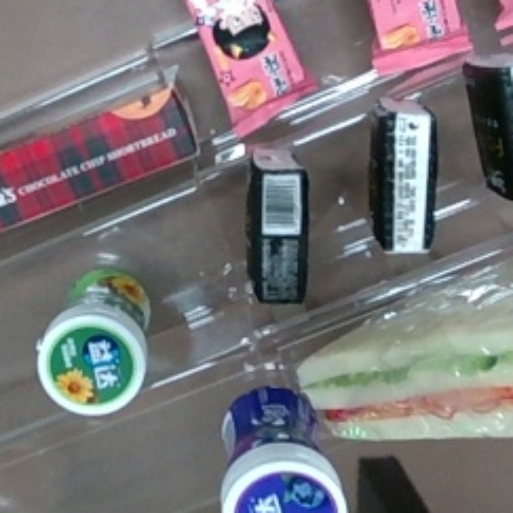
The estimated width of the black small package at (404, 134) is 3.3 cm.
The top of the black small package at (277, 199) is 14.3 cm above the tabletop.
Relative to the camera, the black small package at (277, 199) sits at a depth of 41.7 cm.
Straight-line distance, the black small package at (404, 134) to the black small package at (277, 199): 7.1 cm.
